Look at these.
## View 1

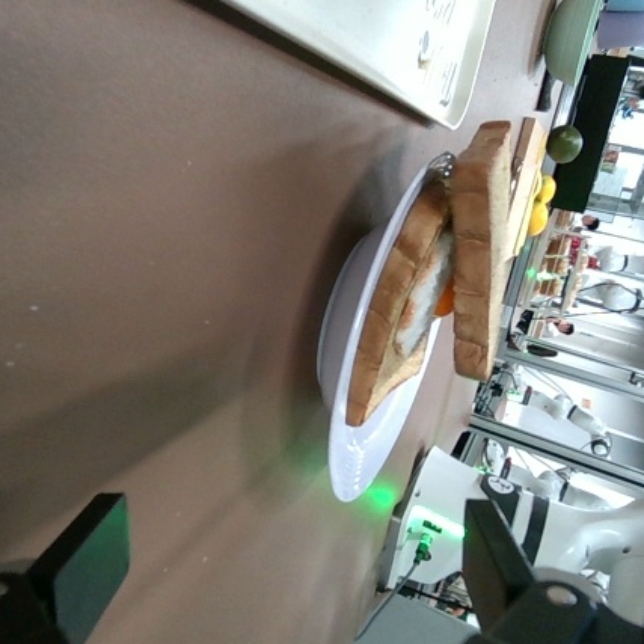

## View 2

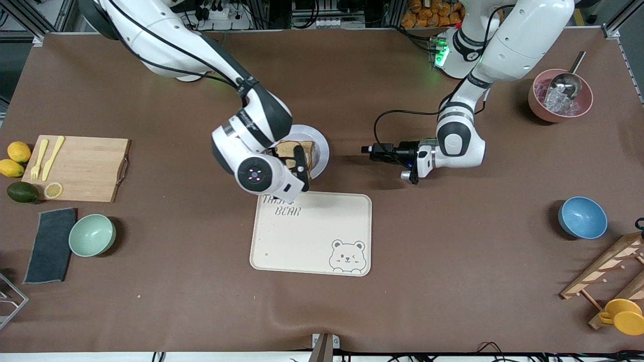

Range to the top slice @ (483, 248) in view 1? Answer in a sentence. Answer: From where the picture was taken, the top slice @ (483, 248) in view 1 is about 29.7 centimetres away.
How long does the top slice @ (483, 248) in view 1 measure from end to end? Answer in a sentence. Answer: At full length, the top slice @ (483, 248) in view 1 measures close to 14.5 centimetres.
